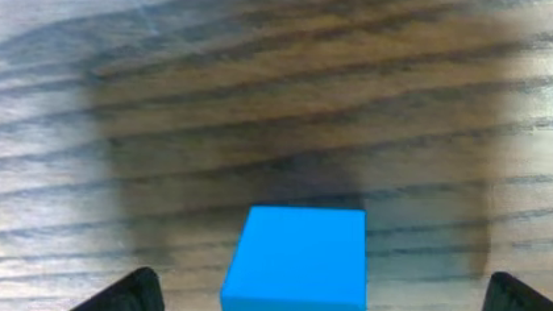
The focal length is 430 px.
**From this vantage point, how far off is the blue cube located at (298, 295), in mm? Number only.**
75

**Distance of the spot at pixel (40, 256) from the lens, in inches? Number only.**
4.5

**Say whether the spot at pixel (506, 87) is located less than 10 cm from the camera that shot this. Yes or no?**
yes

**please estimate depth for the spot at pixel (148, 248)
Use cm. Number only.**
10.8

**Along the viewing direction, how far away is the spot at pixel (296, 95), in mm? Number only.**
82

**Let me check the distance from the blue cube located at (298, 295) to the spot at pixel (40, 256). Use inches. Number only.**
2.9

